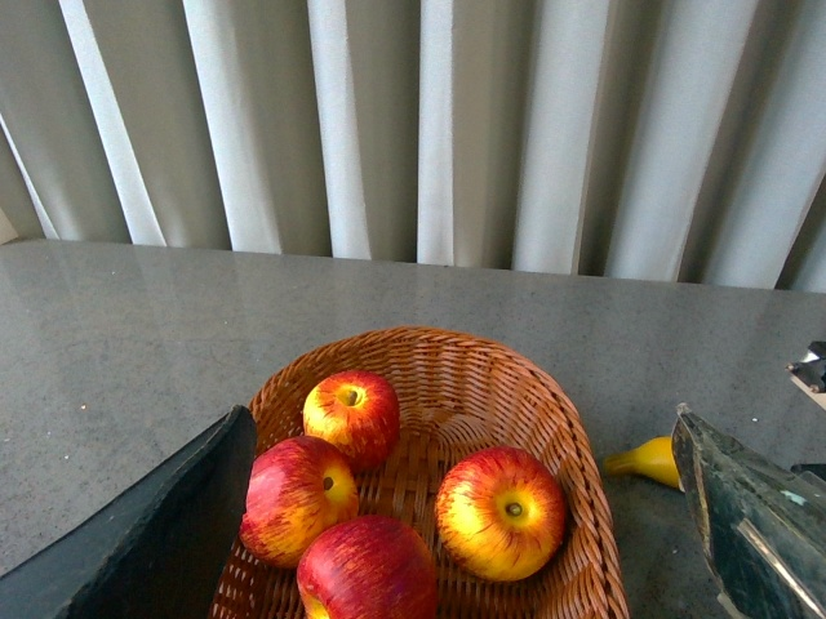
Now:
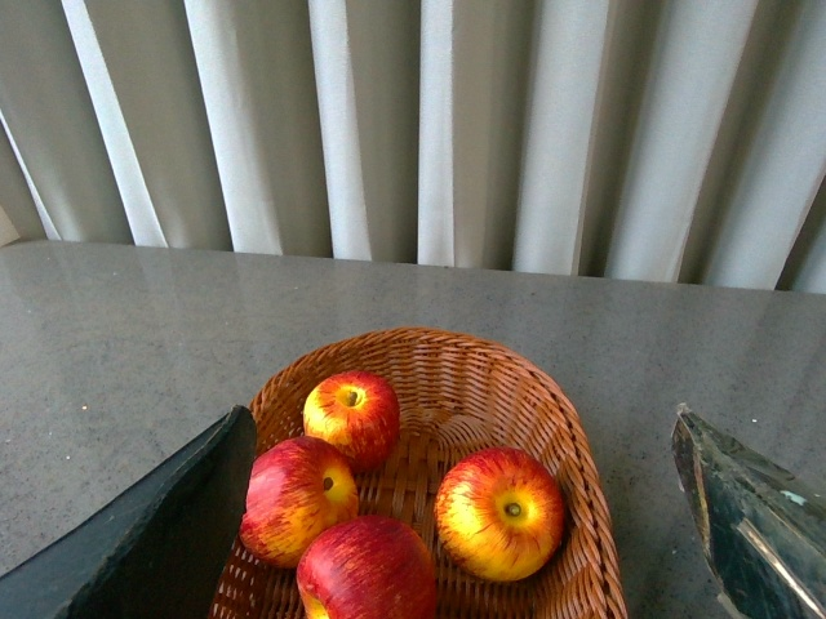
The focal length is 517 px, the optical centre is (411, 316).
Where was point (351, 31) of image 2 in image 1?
[351, 29]
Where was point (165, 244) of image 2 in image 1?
[164, 243]
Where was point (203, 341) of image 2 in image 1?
[202, 340]
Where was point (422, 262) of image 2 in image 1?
[422, 261]
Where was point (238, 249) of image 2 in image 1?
[236, 248]
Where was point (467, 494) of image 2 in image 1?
[468, 494]
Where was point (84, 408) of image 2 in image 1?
[83, 407]
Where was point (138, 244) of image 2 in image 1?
[136, 243]
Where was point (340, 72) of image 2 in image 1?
[339, 71]
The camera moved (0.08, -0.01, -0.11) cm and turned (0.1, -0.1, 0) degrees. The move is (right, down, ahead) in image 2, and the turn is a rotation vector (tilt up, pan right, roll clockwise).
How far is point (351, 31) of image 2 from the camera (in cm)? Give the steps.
In image 1: (351, 29)
Lens distortion: small
Corrected for the turn = (351, 29) rotated by (-0.1, 0.1, 0) degrees = (352, 30)
Shift in x = 352 − 351 = 1 px, too small to triangulate
Depth ≈ 54.2 cm
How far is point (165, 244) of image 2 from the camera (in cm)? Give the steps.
In image 1: (164, 243)
Lens distortion: small
Corrected for the turn = (164, 243) rotated by (-0.1, 0.1, 0) degrees = (165, 244)
Shift in x = 165 − 165 = 0 px, too small to triangulate
Depth ≈ 75.5 cm
